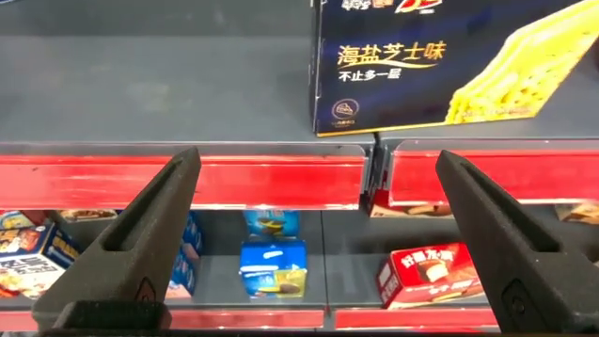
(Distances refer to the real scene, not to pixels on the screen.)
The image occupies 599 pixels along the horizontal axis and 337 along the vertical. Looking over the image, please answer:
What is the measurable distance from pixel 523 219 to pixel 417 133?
13.4 cm

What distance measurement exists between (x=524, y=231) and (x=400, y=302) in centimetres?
45.8

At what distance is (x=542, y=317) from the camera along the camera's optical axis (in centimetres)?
7.0

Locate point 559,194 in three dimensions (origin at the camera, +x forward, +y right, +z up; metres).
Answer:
(0.219, 0.188, -0.019)

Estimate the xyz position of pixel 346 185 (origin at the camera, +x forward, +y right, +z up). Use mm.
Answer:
(214, 33, -12)

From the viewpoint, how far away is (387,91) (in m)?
0.188

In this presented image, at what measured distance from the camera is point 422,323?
1.727ft

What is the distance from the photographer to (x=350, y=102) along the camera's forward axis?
19.2cm

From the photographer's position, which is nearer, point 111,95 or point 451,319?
point 111,95

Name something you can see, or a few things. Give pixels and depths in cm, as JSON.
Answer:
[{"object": "red price rail", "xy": [271, 178], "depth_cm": 21.0}]

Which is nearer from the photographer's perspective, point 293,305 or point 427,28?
point 427,28

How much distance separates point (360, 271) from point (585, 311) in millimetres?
520

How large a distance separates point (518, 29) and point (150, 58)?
10.63 inches

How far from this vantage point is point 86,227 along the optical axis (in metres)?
0.590

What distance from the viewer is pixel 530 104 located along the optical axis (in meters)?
0.211

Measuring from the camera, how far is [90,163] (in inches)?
7.99

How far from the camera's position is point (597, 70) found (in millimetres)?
255

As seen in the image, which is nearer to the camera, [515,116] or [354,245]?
[515,116]
